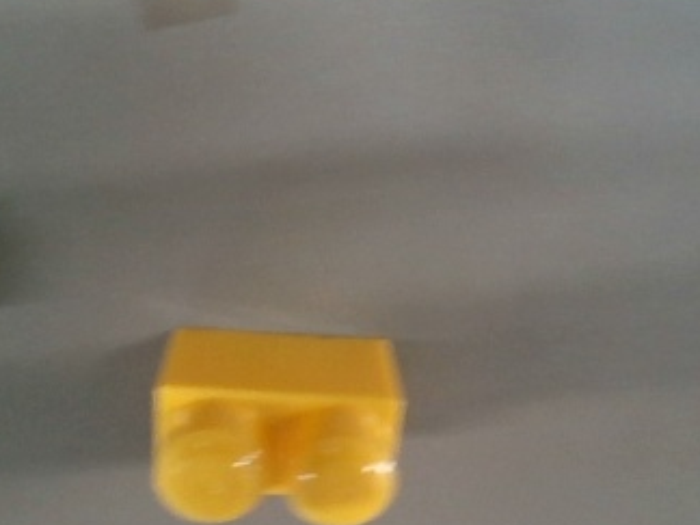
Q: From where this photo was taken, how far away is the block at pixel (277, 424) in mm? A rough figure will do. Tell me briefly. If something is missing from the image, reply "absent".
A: About 214mm.
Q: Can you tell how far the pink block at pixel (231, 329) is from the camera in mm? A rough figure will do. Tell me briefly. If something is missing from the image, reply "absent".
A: absent
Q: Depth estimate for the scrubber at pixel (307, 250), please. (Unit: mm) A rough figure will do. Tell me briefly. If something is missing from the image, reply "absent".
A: absent
